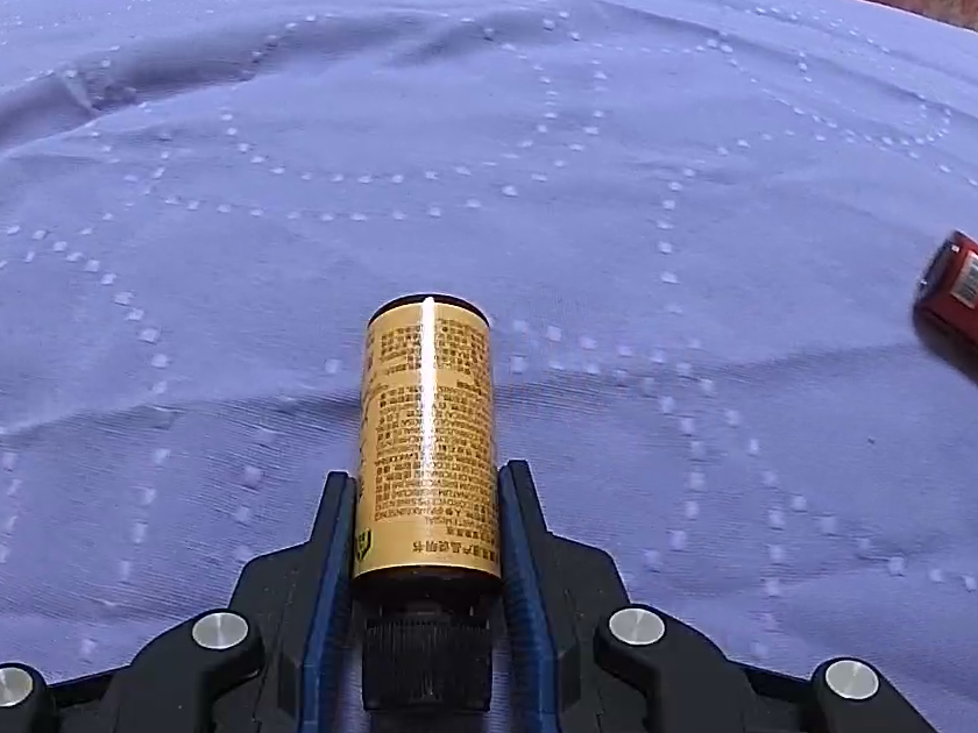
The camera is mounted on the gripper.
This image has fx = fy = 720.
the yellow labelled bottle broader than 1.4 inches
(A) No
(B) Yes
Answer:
(A) No
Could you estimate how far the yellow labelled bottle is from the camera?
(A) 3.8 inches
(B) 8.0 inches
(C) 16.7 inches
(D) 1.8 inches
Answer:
(A) 3.8 inches
